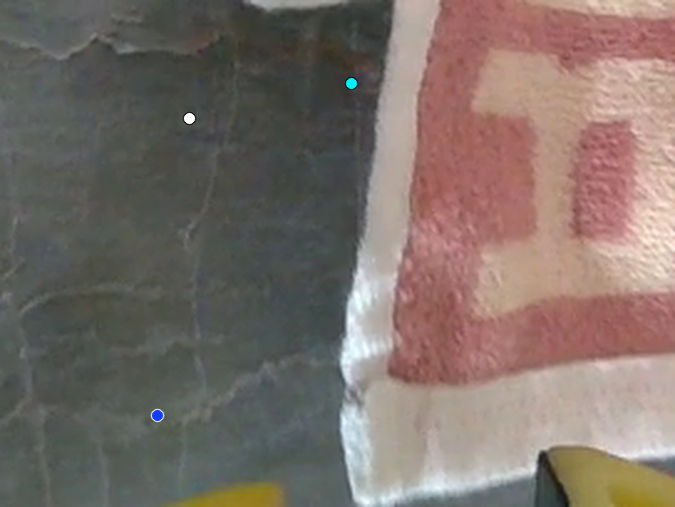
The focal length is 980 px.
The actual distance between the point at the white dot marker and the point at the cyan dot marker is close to 2.2 centimetres.
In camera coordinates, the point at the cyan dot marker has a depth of 13.1 centimetres.
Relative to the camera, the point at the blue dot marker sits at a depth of 13.6 centimetres.
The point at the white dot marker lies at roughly 12.9 centimetres from the camera.
